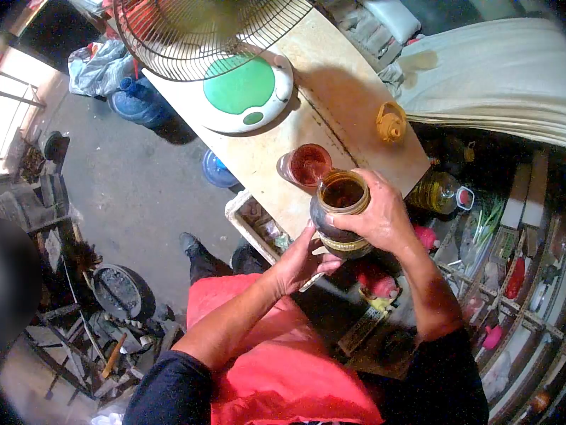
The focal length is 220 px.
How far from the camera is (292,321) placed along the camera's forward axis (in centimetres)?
51.2

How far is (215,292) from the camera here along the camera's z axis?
2.182ft

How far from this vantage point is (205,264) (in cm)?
104.7

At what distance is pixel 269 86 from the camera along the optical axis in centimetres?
43.9

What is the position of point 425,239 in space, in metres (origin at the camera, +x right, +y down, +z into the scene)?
(0.850, 0.158, 1.084)

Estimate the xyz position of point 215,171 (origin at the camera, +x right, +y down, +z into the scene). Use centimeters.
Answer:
(-26.5, -16.3, 81.7)

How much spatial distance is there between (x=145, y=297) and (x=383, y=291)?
4.573 ft

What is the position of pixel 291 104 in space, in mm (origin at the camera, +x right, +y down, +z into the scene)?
(22, -272, 500)

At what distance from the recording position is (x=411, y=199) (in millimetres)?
1222

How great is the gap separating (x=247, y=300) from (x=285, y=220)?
0.254 m

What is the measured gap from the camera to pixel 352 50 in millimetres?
498

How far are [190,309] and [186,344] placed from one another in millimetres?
384

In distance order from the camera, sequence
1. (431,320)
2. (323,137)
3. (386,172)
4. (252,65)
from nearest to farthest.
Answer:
(431,320), (252,65), (323,137), (386,172)

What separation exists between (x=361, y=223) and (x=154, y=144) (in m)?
1.128

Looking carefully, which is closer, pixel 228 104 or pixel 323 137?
pixel 228 104

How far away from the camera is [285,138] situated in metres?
0.513

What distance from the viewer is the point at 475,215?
102.3 centimetres

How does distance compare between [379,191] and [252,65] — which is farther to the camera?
[252,65]

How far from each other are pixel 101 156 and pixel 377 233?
140.3cm

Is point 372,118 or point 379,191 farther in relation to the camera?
point 372,118

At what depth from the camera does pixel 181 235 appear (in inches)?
42.83

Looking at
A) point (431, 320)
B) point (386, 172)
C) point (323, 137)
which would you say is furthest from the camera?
point (386, 172)

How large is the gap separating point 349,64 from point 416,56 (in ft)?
3.628
